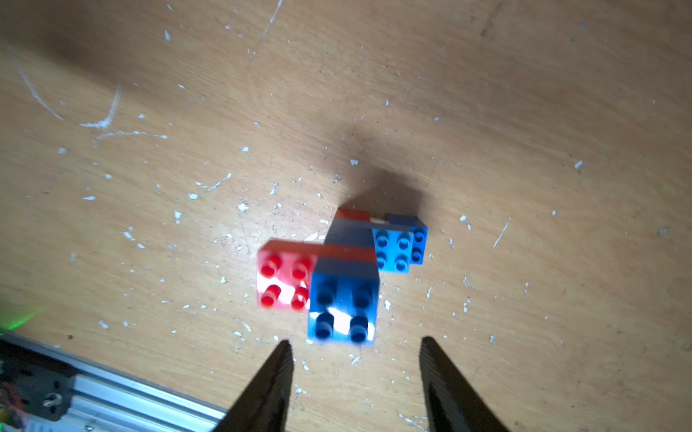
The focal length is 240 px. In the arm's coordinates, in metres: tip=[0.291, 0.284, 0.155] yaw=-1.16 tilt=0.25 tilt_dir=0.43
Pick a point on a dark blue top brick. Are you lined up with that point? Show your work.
Dark blue top brick: pixel (343, 307)
Spot straight below the gripper: (351, 332)
Offset right in the image ≈ -0.004 m
Offset up in the image ≈ 0.009 m
Image right, in the arm's axes = (cos(yaw), sin(yaw)) = (cos(-1.16), sin(-1.16)) = (0.399, -0.917)
Image up, in the arm's axes = (-sin(yaw), cos(yaw)) = (0.917, 0.399)
Move = offset right × image right + offset up × image up = -0.004 × (0.399, -0.917) + 0.009 × (0.917, 0.399) = (0.007, 0.007) m
New position = tip + move = (0.291, 0.284) + (0.007, 0.007) = (0.298, 0.291) m
Length of the move = √(0.007² + 0.007²) = 0.010 m
Lined up (within 0.02 m)? 0.010 < 0.02, so yes
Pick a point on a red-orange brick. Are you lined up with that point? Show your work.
Red-orange brick: pixel (284, 276)
Spot straight below the gripper: (351, 332)
Offset right in the image ≈ -0.035 m
Offset up in the image ≈ 0.014 m
Image right, in the arm's axes = (cos(yaw), sin(yaw)) = (cos(-1.16), sin(-1.16)) = (0.399, -0.917)
Image up, in the arm's axes = (-sin(yaw), cos(yaw)) = (0.917, 0.399)
Move = offset right × image right + offset up × image up = -0.035 × (0.399, -0.917) + 0.014 × (0.917, 0.399) = (-0.001, 0.038) m
New position = tip + move = (0.291, 0.284) + (-0.001, 0.038) = (0.290, 0.322) m
Length of the move = √((-0.001)² + 0.038²) = 0.038 m
Lined up (within 0.02 m)? 0.038 ≥ 0.02, so no
